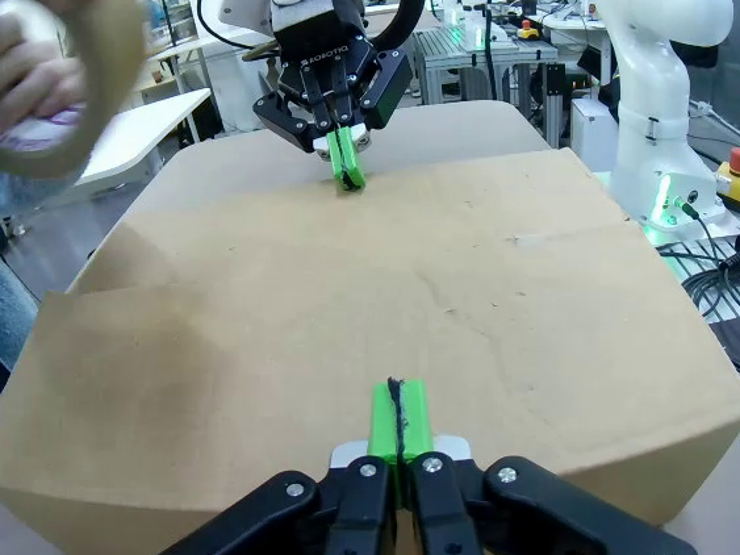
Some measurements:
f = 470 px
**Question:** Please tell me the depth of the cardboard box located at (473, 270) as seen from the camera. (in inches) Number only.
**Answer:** 8.9

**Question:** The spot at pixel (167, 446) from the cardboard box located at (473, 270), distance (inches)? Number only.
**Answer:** 6.2

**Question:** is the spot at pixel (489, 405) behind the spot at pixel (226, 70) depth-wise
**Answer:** No.

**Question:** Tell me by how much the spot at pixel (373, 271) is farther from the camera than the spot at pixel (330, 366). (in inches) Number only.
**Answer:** 1.8

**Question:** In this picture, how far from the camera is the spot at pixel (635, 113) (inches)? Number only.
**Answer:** 22.3

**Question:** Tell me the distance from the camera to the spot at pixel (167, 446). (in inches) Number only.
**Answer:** 6.5

